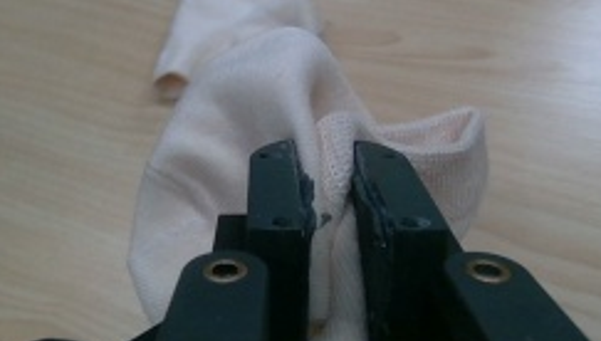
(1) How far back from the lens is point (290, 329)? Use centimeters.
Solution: I'd estimate 7.9 centimetres.
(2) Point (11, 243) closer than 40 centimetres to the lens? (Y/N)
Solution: Y
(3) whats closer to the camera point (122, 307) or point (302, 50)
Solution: Point (302, 50), by the look of it.
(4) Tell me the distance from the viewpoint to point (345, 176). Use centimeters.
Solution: Somewhere near 9.7 centimetres.
